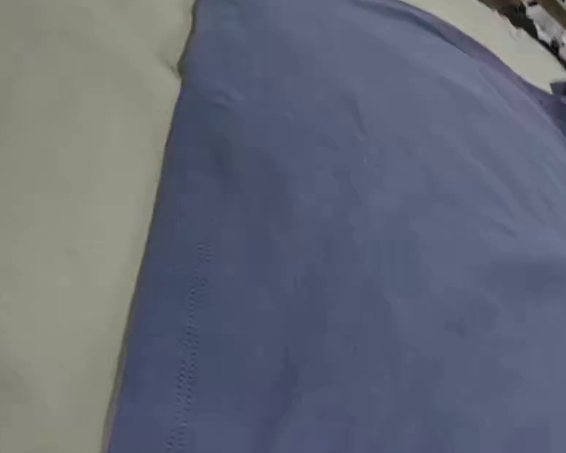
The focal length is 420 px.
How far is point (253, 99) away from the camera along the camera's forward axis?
19.4 centimetres

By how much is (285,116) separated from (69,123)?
0.325ft

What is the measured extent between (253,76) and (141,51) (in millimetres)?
56

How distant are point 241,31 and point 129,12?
0.065 meters

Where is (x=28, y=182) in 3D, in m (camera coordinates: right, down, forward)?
(-0.084, -0.017, 0.121)

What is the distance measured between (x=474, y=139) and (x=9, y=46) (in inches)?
11.61

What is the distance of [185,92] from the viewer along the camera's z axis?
178 millimetres

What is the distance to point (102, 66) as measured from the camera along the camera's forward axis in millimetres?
168

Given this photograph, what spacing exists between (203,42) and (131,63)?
0.048 m

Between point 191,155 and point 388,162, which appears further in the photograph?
point 388,162

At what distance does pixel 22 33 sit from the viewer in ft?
0.531

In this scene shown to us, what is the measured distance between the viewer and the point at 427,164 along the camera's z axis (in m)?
0.237

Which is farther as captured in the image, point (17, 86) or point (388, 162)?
point (388, 162)

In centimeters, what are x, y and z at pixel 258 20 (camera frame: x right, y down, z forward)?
(-0.7, -13.2, 25.2)

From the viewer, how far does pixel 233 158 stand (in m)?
0.169

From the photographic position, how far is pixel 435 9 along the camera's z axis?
1.772 ft

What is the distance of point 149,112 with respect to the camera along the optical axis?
0.162m

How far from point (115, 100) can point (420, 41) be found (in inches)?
12.07

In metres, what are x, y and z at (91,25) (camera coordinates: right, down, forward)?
(-0.088, -0.107, 0.184)

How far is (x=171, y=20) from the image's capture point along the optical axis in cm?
21.2
